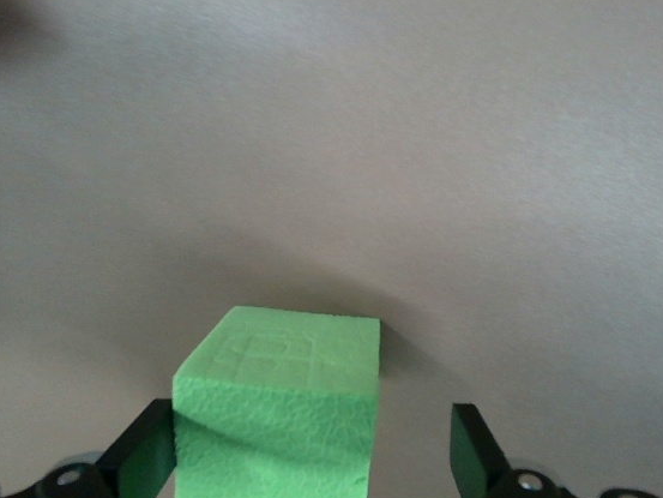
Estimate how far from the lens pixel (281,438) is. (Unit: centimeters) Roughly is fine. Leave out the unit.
13

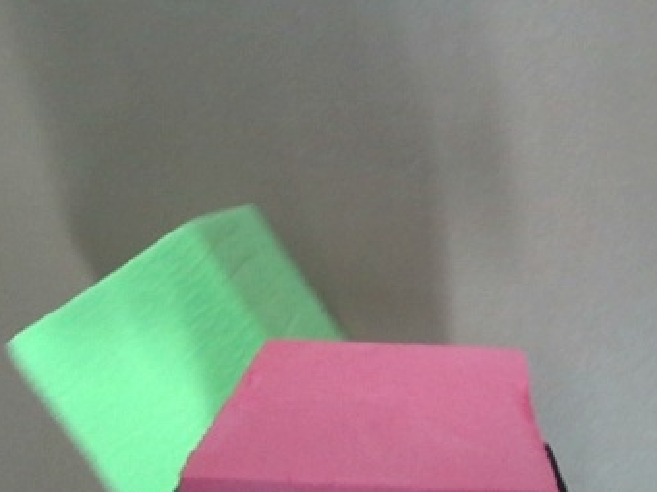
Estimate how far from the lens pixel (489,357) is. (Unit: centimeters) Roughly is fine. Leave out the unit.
17

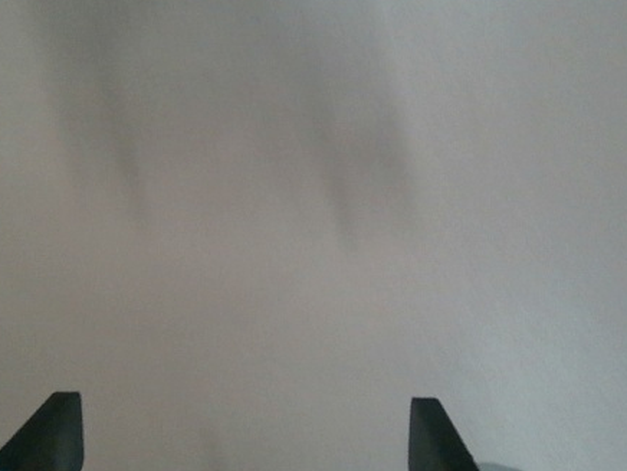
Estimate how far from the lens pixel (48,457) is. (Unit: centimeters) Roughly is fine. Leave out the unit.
13

